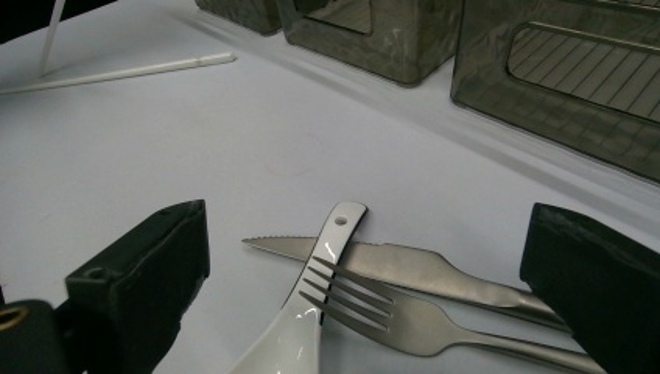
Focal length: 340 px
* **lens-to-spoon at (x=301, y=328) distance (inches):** 5
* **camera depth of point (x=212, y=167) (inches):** 9
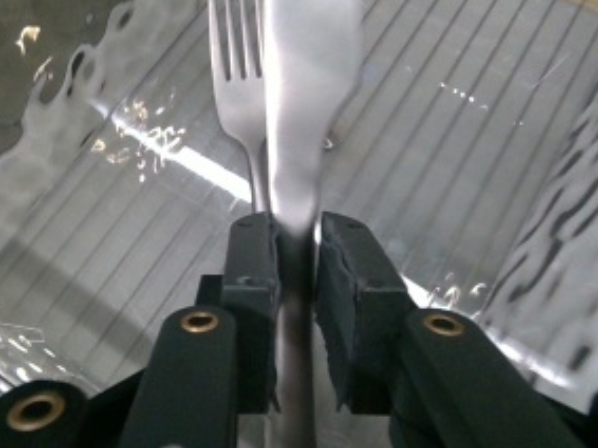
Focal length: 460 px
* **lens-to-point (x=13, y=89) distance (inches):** 5
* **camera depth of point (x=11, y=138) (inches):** 5
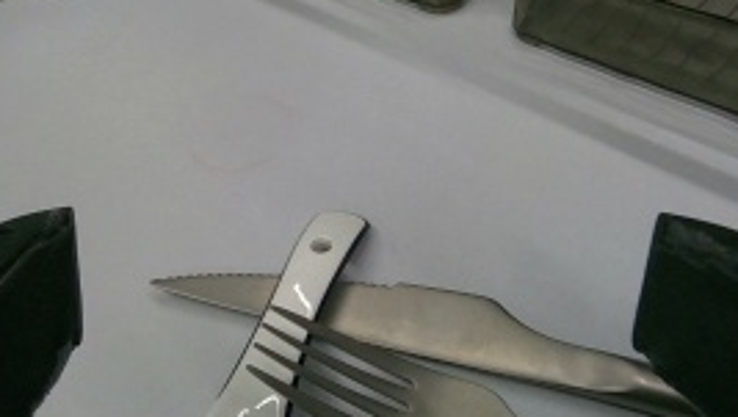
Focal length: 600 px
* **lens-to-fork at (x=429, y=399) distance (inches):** 6
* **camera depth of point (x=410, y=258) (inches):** 7
